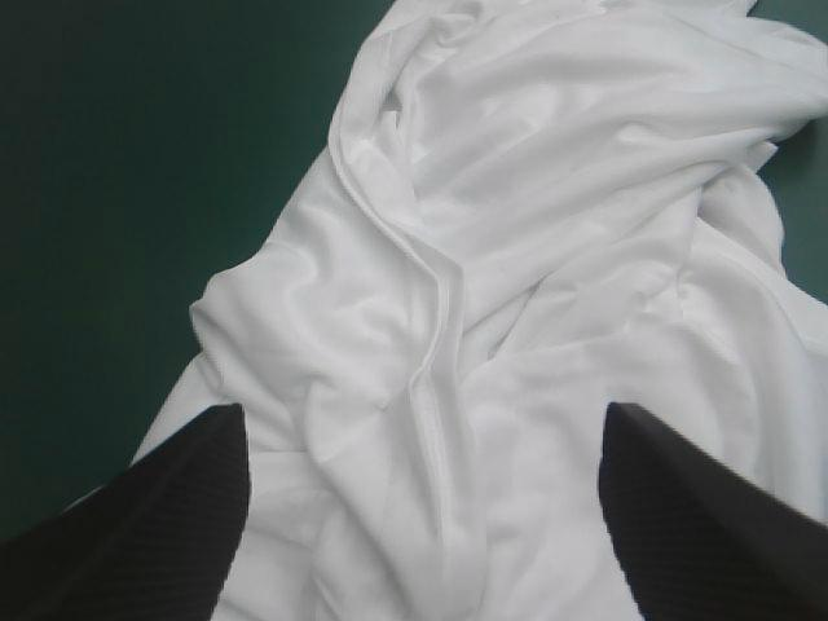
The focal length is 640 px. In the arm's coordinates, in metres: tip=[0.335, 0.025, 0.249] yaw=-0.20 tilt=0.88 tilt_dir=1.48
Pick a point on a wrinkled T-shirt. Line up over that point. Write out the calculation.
Wrinkled T-shirt: pixel (518, 259)
Going straight down, the gripper lands at: (460, 551)
Error right in the image ≈ 0.033 m
Error up in the image ≈ 0.140 m
Image right, in the arm's axes = (cos(yaw), sin(yaw)) = (cos(-0.20), sin(-0.20)) = (0.980, -0.199)
Image up, in the arm's axes = (-sin(yaw), cos(yaw)) = (0.199, 0.980)
Move = error right × image right + error up × image up = 0.033 × (0.980, -0.199) + 0.140 × (0.199, 0.980) = (0.060, 0.131) m
New position = tip + move = (0.335, 0.025) + (0.060, 0.131) = (0.395, 0.156) m
Length of the move = √(0.060² + 0.131²) = 0.144 m
Already lined up (within 0.02 m)? 0.144 ≥ 0.02, so no
